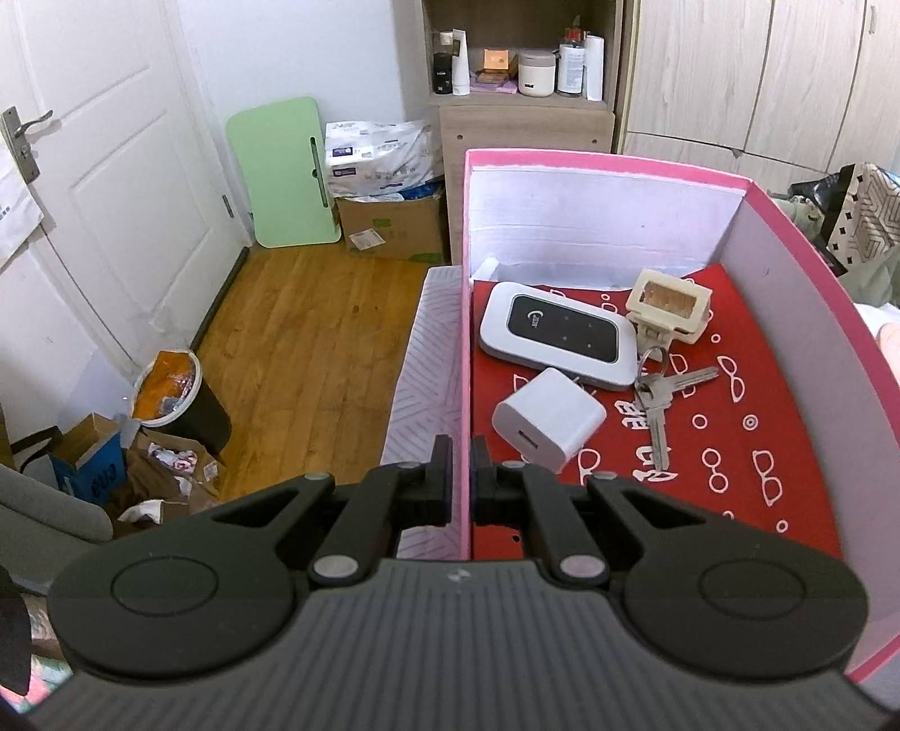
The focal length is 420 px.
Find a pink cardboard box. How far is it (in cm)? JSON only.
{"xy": [608, 160], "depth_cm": 22.8}
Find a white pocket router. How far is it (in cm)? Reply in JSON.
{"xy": [557, 337], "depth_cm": 24.0}
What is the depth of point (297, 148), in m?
1.276
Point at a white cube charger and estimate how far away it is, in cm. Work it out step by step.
Pixel: (549, 419)
Edge pixels: (518, 390), (580, 448)
Size in the image = √((580 - 518)² + (448 - 390)²) = 85 px
Physical size ≈ 4.2 cm
Distance = focal length · physical size / size in the image = 420 · 4.2 / 85 = 20.8 cm
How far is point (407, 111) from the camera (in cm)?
122.6
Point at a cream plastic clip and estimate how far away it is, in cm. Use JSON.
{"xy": [670, 303], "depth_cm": 24.3}
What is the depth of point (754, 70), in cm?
68.3
